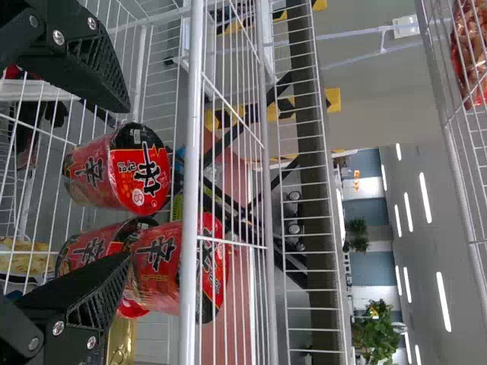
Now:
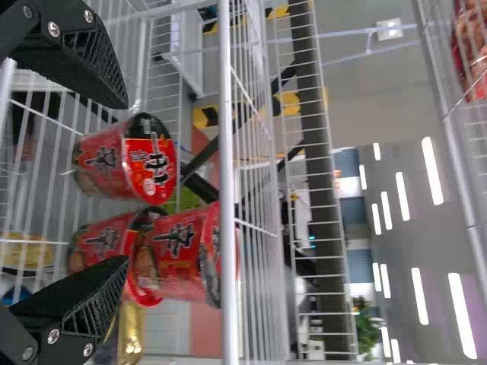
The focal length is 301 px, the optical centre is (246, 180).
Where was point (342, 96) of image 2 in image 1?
[358, 97]
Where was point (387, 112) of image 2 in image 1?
[406, 112]
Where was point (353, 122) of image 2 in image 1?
[370, 123]
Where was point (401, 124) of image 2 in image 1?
[421, 123]
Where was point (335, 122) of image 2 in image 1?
[352, 124]
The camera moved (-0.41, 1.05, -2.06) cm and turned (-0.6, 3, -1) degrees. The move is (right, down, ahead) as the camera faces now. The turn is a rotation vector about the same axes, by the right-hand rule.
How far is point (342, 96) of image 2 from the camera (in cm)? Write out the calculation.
Same point in image 1: (358, 97)
Lens distortion: small
With the camera's turn undone = (358, 97) rotated by (0.6, -3, 1) degrees = (342, 97)
Shift in y = 97 − 96 = 1 px, too small to triangulate
Depth ≈ 160.5 cm
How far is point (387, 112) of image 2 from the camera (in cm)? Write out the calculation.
Same point in image 1: (406, 112)
Lens distortion: small
With the camera's turn undone = (406, 112) rotated by (0.6, -3, 1) degrees = (388, 113)
Shift in x = 388 − 387 = 1 px, too small to triangulate
Depth ≈ 177.2 cm
